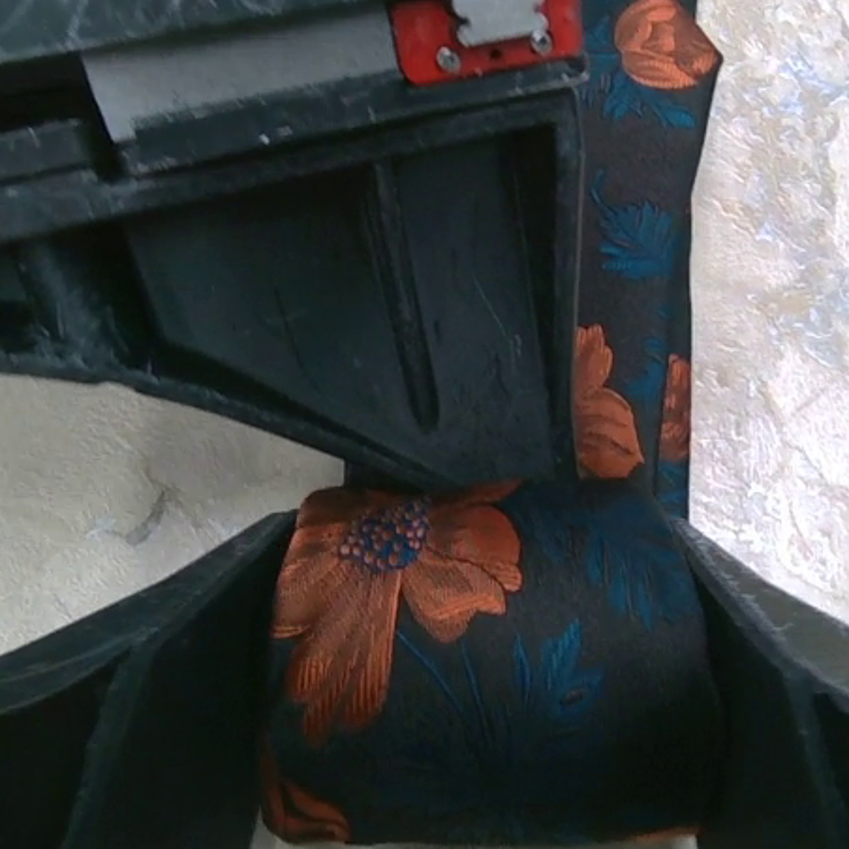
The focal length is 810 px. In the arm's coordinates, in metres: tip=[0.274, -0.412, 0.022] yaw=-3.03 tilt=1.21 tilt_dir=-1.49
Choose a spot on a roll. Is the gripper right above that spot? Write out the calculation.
Roll: pixel (479, 699)
Where the gripper would land: (475, 546)
Offset right in the picture ≈ -0.001 m
Offset up in the picture ≈ -0.028 m
Picture right, in the arm's axes = (cos(yaw), sin(yaw)) = (cos(-3.03), sin(-3.03)) = (-0.994, -0.111)
Picture up, in the arm's axes = (-sin(yaw), cos(yaw)) = (0.111, -0.994)
Move = offset right × picture right + offset up × picture up = -0.001 × (-0.994, -0.111) + (-0.028) × (0.111, -0.994) = (-0.002, 0.028) m
New position = tip + move = (0.274, -0.412) + (-0.002, 0.028) = (0.272, -0.384) m
Distance to move = √((-0.002)² + 0.028²) = 0.028 m
Lined up (within 0.02 m)? 0.028 ≥ 0.02, so no
